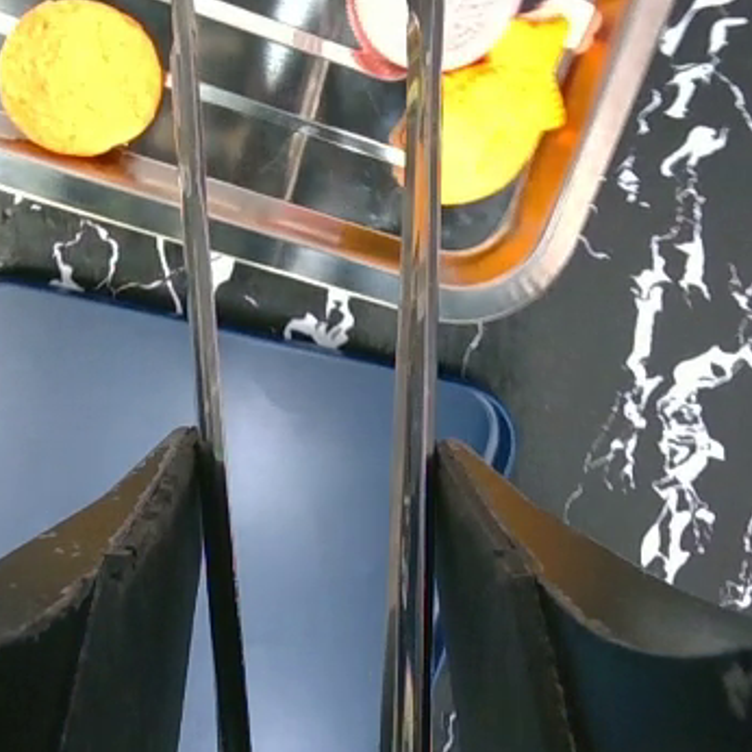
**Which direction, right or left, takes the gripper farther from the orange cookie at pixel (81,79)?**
Right

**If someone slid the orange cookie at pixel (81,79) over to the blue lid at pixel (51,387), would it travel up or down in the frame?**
Down

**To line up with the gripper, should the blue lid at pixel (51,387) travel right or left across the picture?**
Right

